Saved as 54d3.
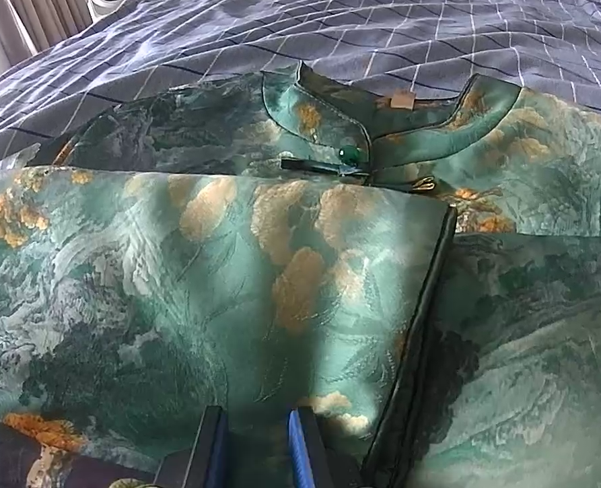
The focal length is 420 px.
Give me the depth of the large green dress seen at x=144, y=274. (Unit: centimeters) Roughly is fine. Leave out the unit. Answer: 14
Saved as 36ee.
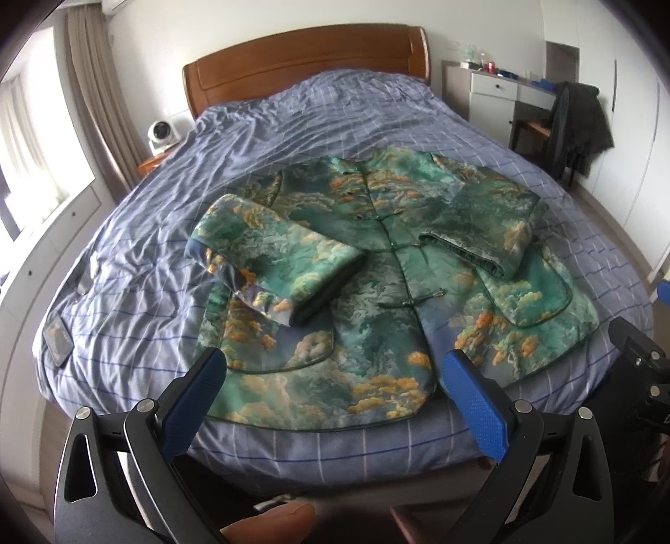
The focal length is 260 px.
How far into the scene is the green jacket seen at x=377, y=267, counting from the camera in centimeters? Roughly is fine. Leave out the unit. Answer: 35
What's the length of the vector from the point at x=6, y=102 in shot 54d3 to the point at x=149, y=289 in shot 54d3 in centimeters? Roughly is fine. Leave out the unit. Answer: 67
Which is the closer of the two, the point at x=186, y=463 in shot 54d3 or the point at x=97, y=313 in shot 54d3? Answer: point at x=186, y=463 in shot 54d3
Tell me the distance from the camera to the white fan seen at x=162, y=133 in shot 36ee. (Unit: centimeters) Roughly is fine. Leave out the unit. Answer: 156
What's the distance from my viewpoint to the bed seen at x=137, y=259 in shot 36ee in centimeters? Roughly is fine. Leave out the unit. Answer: 48
